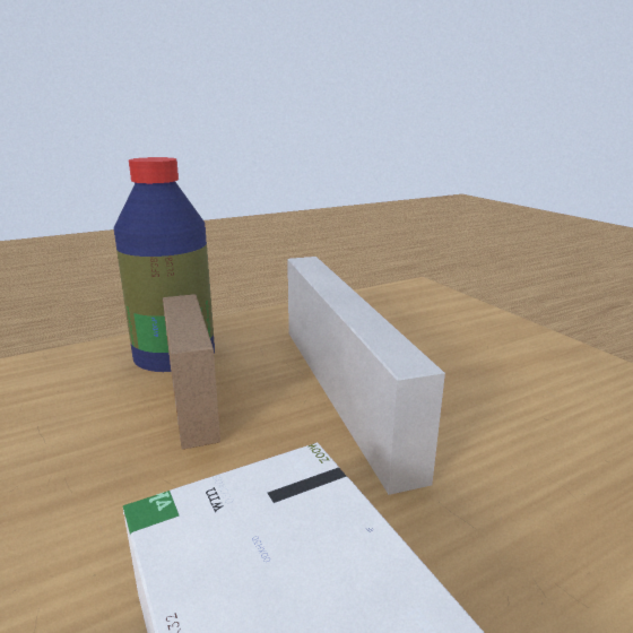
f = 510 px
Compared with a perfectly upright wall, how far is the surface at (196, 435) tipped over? 0 degrees
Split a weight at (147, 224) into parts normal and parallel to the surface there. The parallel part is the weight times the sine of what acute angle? 59 degrees
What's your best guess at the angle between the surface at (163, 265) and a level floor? 90 degrees
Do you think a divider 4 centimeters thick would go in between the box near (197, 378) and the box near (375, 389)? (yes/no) Yes
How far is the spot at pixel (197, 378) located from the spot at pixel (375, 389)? 9 centimeters
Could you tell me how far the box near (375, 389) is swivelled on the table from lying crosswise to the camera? 73 degrees
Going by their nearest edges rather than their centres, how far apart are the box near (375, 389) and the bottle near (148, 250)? 6 centimeters
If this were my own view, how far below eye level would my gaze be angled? 23 degrees
